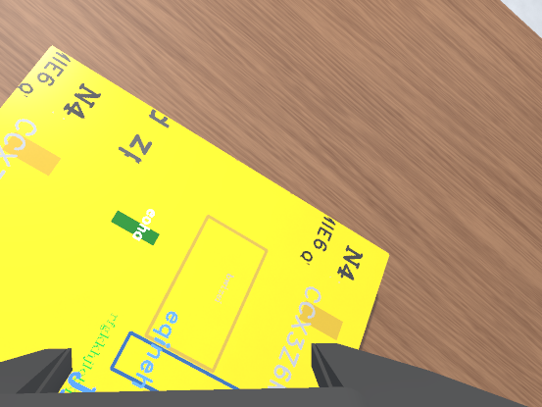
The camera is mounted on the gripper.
For a straight-on approach to the book at (128,251), shift the end effector 3.2 centimeters to the left and 1.0 centimeters up.
For a straight-on approach to pixel (429,34), shift the end effector 15.3 centimeters to the right and 12.8 centimeters up.
From the end effector fingertips to pixel (144,320) it is 7.2 centimeters.
The approach depth from the fingertips to the book at (128,251) is about 7.4 centimeters.
The distance between the lens and pixel (429,34) is 33.4 centimeters.
